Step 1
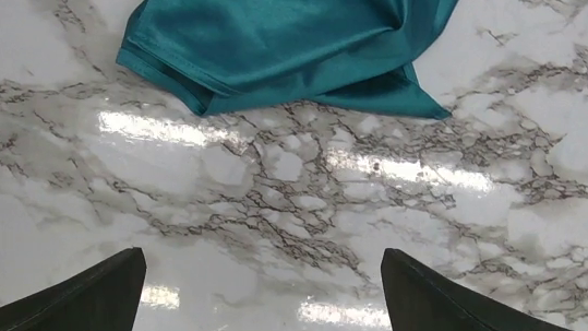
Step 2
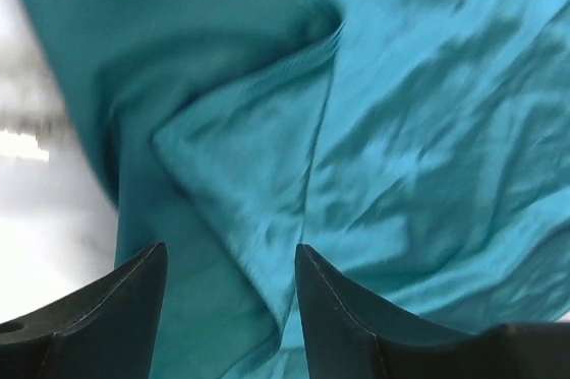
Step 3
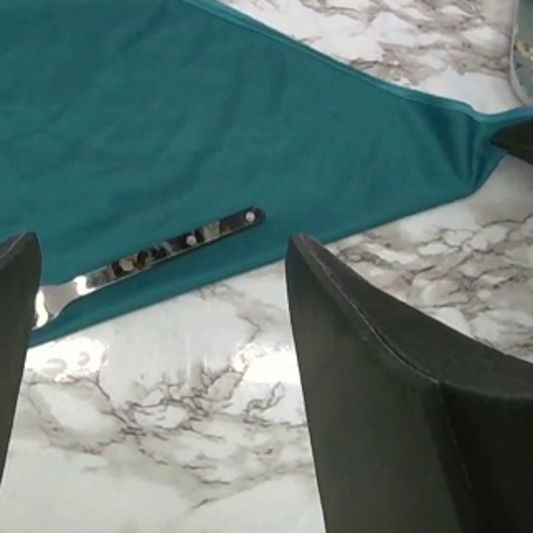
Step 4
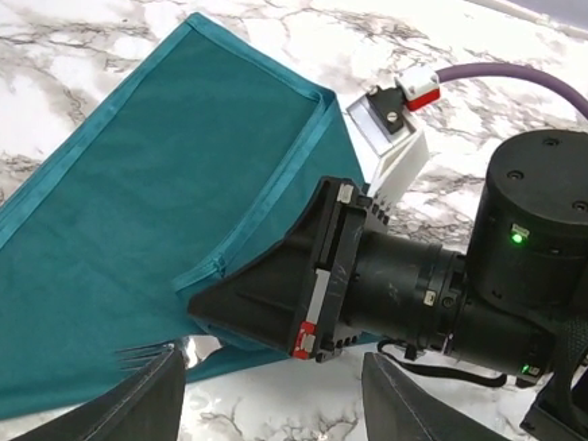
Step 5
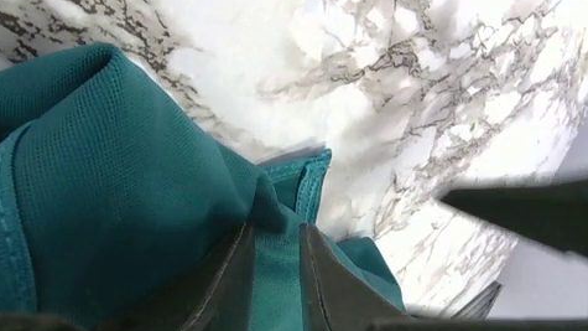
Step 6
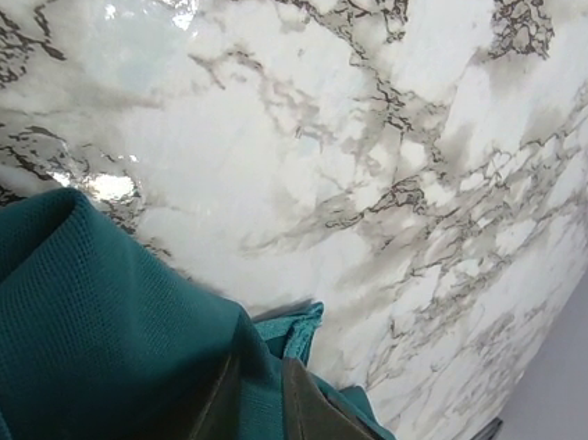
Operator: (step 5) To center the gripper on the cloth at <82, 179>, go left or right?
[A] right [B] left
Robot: B
